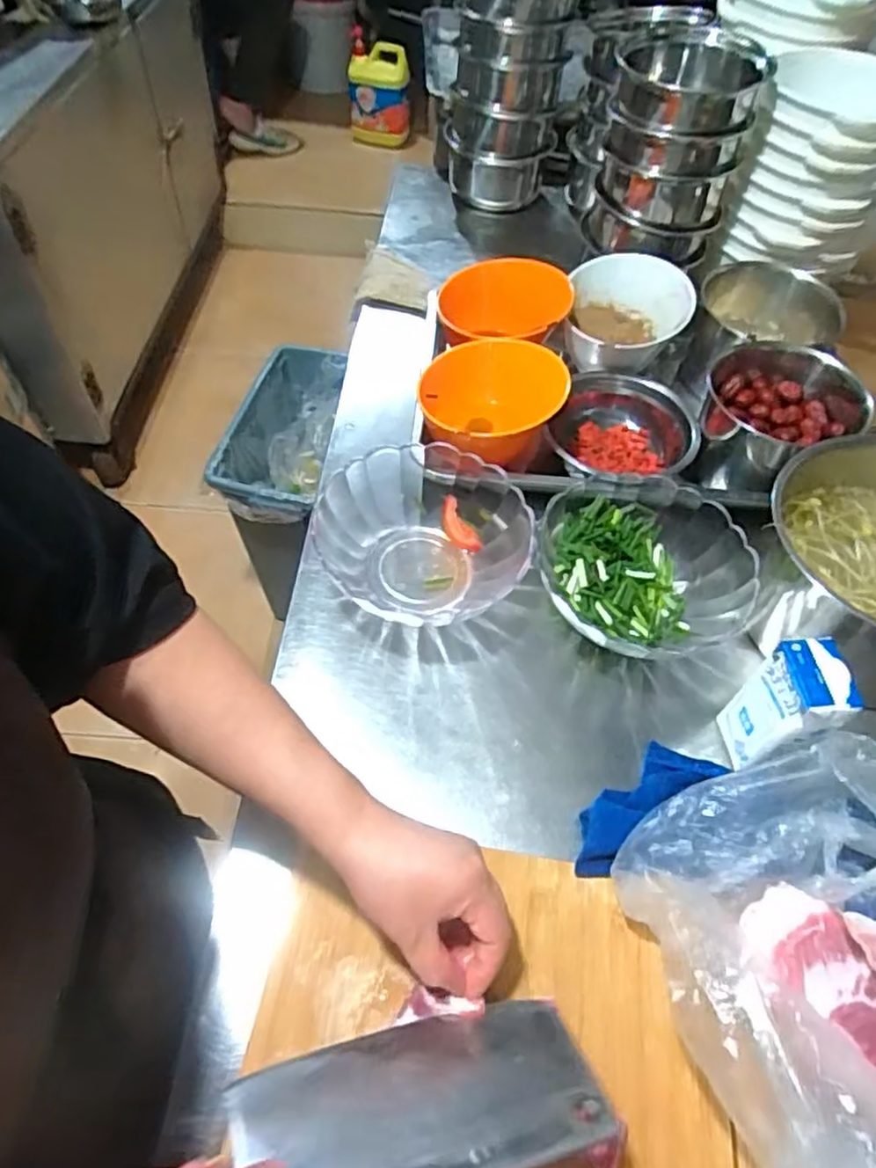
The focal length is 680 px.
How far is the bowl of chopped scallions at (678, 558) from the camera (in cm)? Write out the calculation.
Endpoints: (537, 569), (759, 569)
Actual size ~ 20.6 cm
Size in the image = 759 - 537 = 222 px
Distance from the camera = focal length * actual size / size in the image = 680 * 20.6 / 222 = 63.1 cm
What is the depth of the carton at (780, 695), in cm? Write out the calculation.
Endpoints: (717, 726), (847, 665)
Actual size ~ 10.9 cm
Size in the image = sqrt((847 - 717)**2 + (726 - 665)**2) = 144 px
Distance from the camera = focal length * actual size / size in the image = 680 * 10.9 / 144 = 51.5 cm
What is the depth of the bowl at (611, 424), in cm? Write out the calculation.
Endpoints: (547, 432), (699, 433)
Actual size ~ 16.3 cm
Size in the image = sqrt((699 - 547)**2 + (433 - 432)**2) = 152 px
Distance from the camera = focal length * actual size / size in the image = 680 * 16.3 / 152 = 72.9 cm
